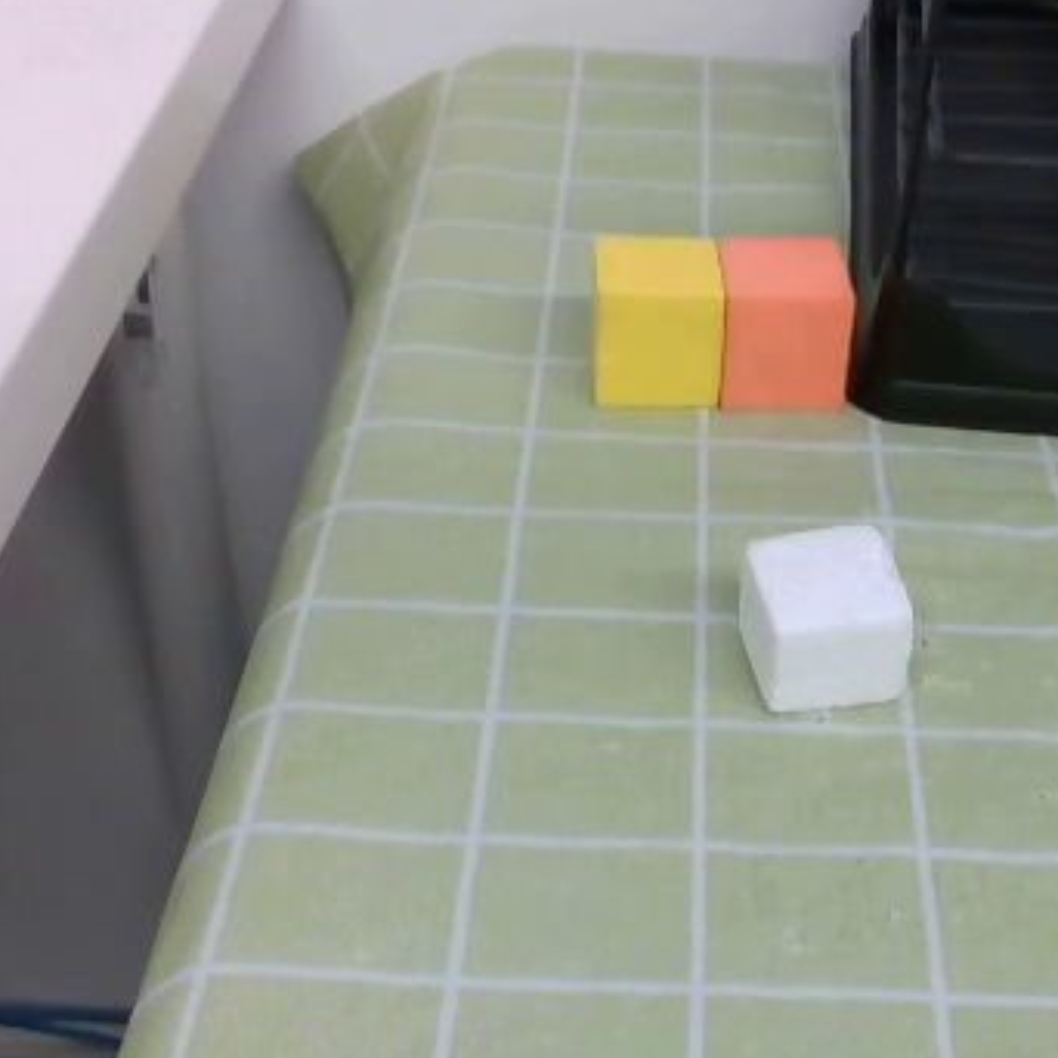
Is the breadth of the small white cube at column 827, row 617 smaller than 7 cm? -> Yep.
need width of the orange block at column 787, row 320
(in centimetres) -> In reality, the orange block at column 787, row 320 is 3.7 cm wide.
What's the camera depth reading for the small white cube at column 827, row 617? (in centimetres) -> The z-distance from the camera to the small white cube at column 827, row 617 is 43.6 cm.
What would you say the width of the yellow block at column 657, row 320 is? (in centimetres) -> The width across the yellow block at column 657, row 320 works out to 3.7 cm.
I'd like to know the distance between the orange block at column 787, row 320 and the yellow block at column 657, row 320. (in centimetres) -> A string stretched from the orange block at column 787, row 320 to the yellow block at column 657, row 320 would measure 3.7 cm.
